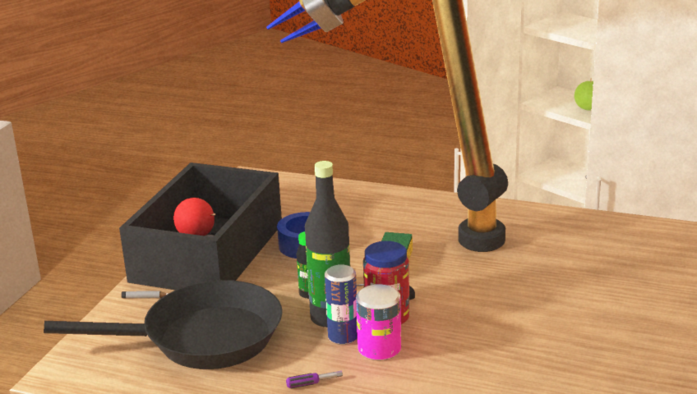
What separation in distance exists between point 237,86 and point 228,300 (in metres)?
3.246

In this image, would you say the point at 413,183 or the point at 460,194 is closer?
the point at 460,194

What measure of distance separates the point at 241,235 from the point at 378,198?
404 millimetres

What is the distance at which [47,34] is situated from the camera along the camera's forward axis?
4967 millimetres

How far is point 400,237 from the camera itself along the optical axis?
214.8cm

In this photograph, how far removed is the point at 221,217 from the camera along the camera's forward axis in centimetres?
232.5

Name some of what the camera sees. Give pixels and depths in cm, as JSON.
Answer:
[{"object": "can", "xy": [341, 304], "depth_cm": 185.0}, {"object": "marker", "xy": [142, 295], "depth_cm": 204.5}]

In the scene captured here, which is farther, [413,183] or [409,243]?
[413,183]

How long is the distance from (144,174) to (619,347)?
2796mm

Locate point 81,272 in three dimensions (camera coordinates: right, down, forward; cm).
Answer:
(-88.8, 25.3, 365.0)

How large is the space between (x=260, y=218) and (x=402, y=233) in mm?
284

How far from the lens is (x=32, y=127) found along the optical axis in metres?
4.799

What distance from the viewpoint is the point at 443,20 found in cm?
201.6

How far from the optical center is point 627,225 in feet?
7.343

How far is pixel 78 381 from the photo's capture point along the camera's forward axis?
1.825 metres

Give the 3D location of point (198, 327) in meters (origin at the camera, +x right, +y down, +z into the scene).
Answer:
(-0.267, 0.232, 1.951)

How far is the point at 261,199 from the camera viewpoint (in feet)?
7.132

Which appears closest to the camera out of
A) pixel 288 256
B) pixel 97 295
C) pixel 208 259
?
pixel 208 259
